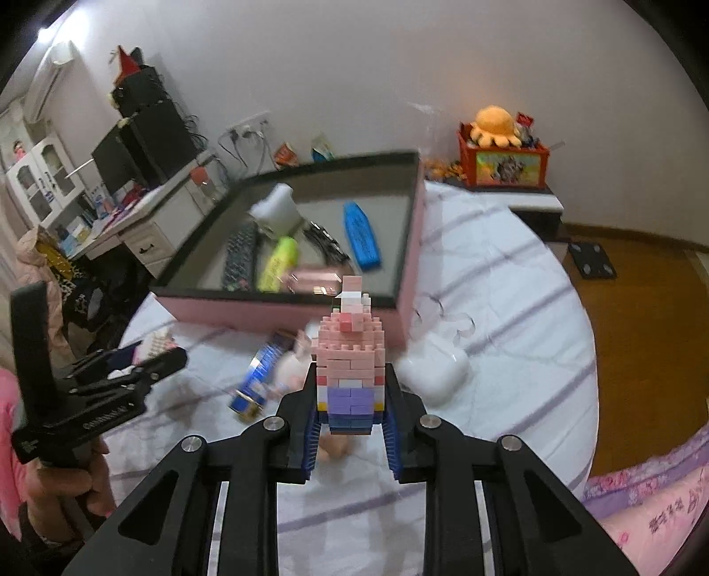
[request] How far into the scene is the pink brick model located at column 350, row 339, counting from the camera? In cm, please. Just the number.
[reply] 9.9
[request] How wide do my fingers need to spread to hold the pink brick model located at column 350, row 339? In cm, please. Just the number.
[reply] 2.6
